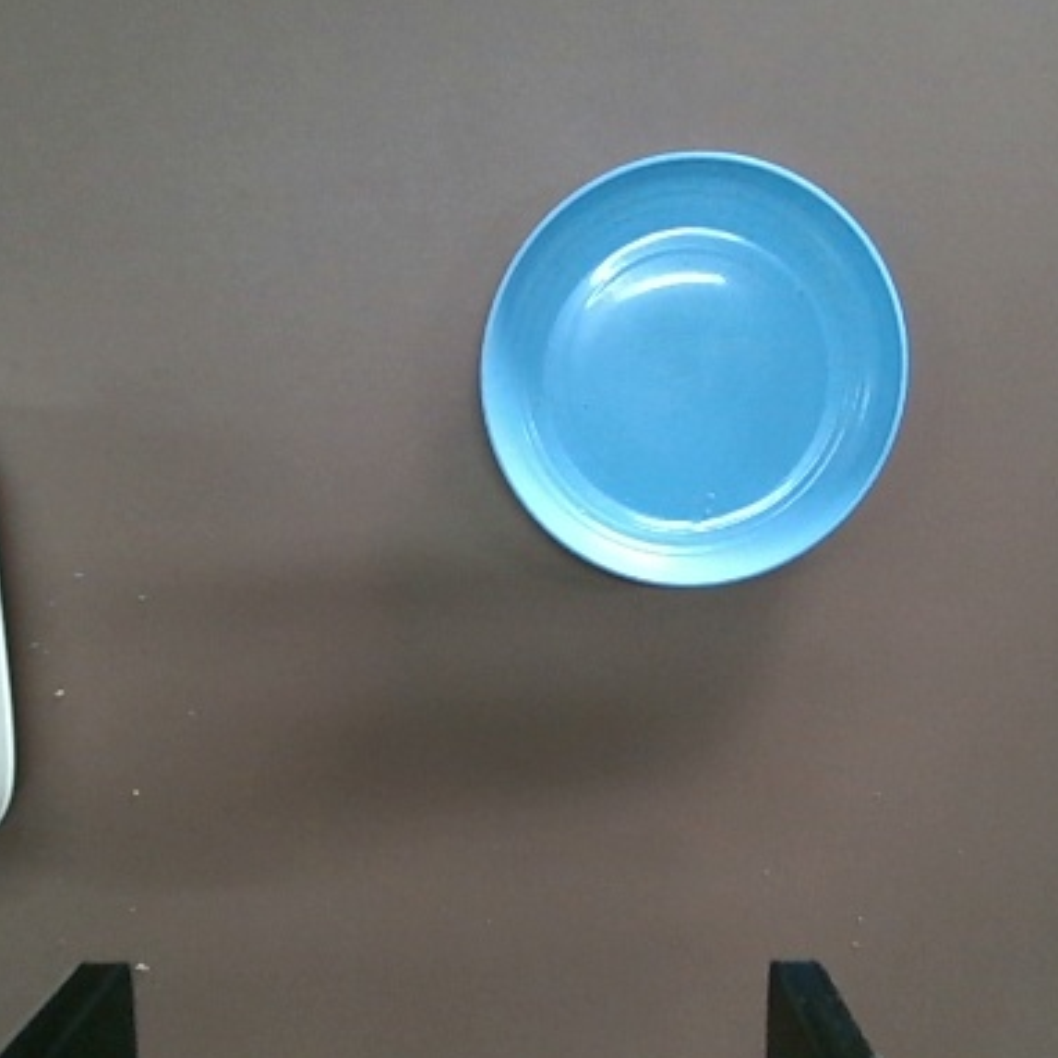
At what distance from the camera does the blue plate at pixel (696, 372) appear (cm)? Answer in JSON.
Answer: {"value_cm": 51.3}
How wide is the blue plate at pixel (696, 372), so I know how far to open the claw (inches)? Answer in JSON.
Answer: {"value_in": 7.7}
